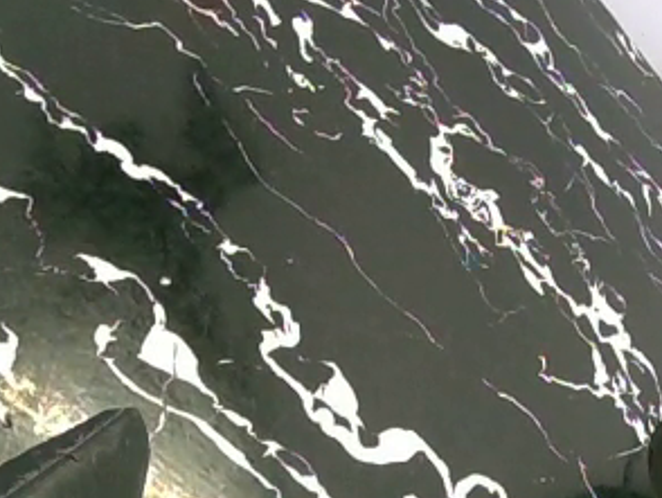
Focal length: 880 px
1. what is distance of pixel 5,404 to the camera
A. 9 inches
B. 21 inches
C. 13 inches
A
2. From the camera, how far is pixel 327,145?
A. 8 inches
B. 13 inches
B
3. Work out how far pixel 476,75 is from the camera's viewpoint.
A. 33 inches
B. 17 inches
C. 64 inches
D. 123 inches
B
